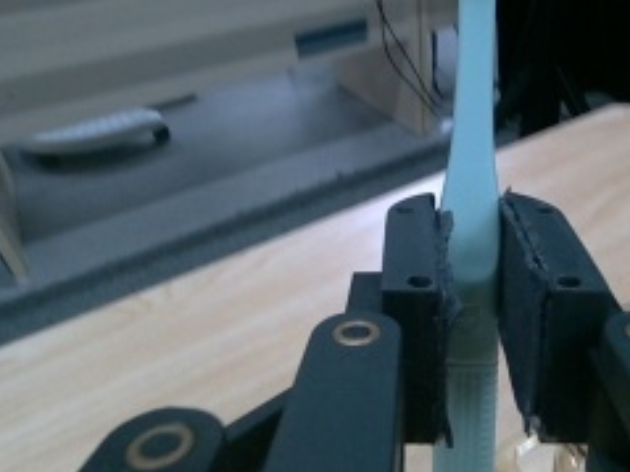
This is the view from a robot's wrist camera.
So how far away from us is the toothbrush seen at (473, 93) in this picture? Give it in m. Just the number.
0.103
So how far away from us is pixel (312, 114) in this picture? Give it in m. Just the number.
2.129
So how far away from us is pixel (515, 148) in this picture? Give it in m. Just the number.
0.525
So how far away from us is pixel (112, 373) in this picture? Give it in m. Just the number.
0.376
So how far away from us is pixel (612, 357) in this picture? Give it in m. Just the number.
0.065
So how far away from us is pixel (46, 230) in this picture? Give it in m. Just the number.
1.739
